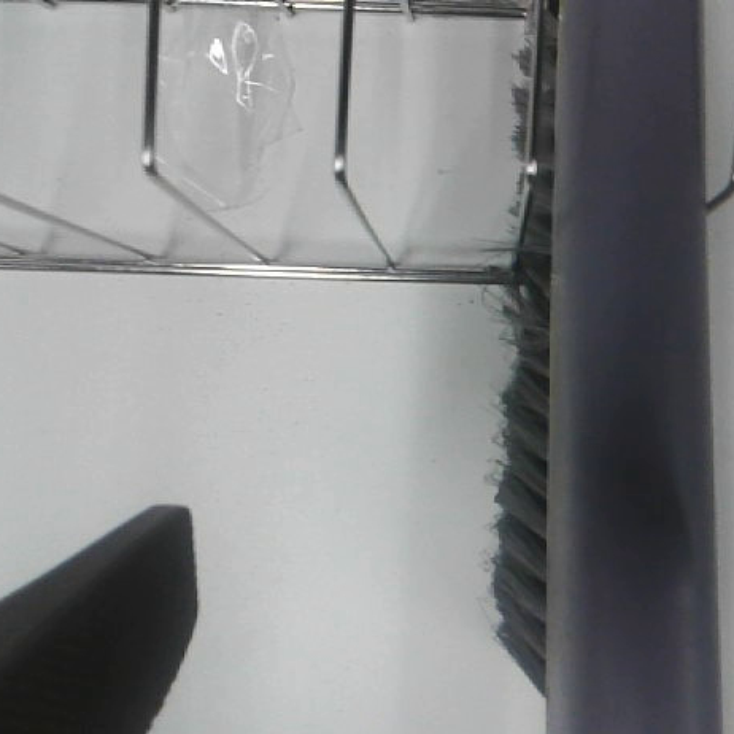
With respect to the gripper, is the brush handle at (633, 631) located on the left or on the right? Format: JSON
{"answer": "right"}

